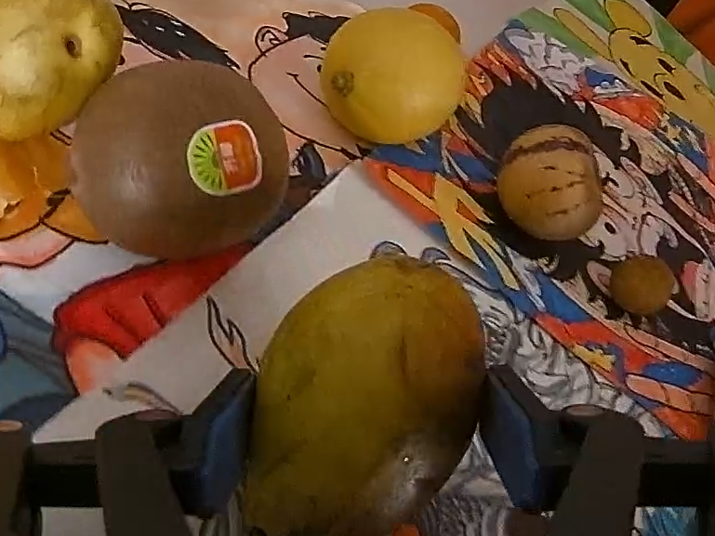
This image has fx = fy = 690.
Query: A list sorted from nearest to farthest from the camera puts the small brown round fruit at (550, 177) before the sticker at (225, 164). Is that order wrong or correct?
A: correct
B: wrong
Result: B
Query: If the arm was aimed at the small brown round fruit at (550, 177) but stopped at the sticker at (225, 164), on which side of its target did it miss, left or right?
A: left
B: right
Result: A
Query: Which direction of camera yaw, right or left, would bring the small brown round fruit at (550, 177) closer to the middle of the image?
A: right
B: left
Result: A
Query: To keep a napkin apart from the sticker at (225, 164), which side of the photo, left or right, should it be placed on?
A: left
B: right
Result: B
